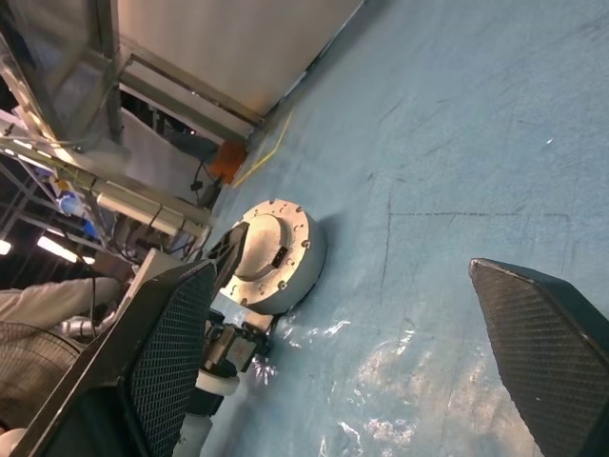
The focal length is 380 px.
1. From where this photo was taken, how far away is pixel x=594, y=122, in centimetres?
About 14.7 cm.
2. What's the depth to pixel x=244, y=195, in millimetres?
About 771 mm.
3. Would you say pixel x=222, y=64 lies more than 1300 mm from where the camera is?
Nope.
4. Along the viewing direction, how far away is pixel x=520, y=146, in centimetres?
About 17.5 cm.
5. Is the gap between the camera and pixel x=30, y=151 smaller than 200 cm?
Yep.
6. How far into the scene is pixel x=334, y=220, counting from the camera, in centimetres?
About 32.8 cm.
